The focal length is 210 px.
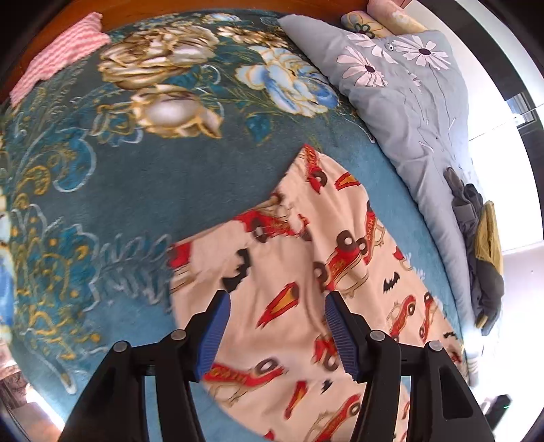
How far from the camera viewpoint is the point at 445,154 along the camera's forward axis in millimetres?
438

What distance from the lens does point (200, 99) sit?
209mm

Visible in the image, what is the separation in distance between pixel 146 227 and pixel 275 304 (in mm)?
137

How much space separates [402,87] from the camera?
0.356 meters

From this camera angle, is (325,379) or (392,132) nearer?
(325,379)

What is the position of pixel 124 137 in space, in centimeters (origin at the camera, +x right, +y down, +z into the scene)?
(-16.2, -10.9, 16.1)

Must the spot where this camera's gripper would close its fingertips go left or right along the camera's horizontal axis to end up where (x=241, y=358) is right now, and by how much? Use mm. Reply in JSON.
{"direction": "left", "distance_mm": 30}

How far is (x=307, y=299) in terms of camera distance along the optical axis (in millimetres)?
201

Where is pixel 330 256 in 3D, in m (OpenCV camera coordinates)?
(0.059, 0.019, 0.220)

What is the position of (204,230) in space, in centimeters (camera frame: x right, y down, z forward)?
(-6.5, -0.8, 18.1)

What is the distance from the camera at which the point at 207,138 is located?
20.2 centimetres

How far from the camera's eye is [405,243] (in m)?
0.310

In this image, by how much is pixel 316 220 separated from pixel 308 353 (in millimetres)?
141

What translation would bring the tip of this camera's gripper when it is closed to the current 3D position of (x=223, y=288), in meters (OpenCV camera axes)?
(-0.044, 0.008, 0.042)

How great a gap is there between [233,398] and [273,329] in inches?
3.18

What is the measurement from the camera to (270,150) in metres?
0.232

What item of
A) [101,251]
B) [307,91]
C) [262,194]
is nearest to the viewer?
[101,251]

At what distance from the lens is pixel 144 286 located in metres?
0.148

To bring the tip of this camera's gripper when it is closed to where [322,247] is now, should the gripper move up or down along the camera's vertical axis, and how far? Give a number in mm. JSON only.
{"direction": "up", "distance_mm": 26}

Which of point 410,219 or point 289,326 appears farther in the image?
point 410,219

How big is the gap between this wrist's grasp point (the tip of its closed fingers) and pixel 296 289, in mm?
74

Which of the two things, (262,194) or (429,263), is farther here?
(429,263)

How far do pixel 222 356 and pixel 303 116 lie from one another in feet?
1.042

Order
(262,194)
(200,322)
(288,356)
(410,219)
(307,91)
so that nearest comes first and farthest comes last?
(200,322)
(288,356)
(262,194)
(307,91)
(410,219)

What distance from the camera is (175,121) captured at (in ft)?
0.623

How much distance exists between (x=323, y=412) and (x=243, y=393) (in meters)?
0.113

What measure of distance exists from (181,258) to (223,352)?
8.9 centimetres
